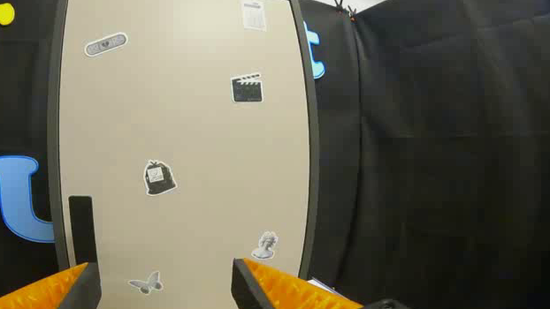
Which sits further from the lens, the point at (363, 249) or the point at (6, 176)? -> the point at (363, 249)
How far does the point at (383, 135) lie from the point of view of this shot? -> about 110.4 cm
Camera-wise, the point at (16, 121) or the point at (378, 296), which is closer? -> the point at (16, 121)
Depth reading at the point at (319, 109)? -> about 113.9 cm
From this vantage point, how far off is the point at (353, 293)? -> about 113.4 cm
